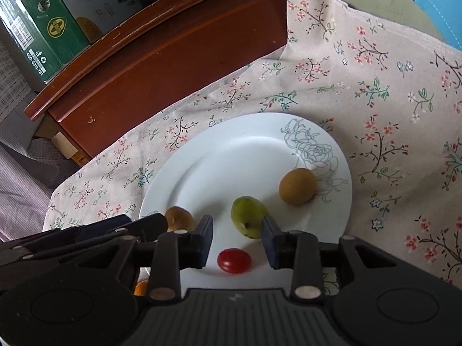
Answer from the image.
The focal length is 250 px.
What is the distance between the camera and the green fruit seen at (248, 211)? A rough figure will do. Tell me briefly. Roughly 18 centimetres.
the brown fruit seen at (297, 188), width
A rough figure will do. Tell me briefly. The brown fruit seen at (297, 188): about 3 centimetres.
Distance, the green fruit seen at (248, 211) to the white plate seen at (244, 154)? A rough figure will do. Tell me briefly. Estimated: 9 centimetres.
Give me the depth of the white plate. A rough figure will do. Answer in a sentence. The camera is 26 centimetres from the white plate.
